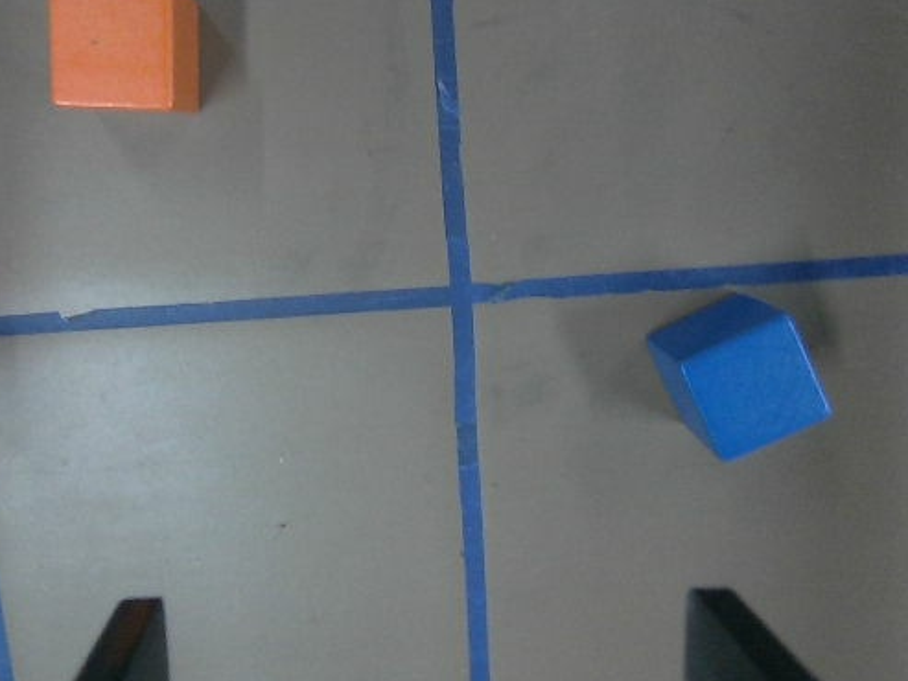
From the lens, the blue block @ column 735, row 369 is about 0.349 m away.
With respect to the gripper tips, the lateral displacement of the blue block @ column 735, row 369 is 0.142 m right.
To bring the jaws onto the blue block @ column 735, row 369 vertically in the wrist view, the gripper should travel 0.010 m up.
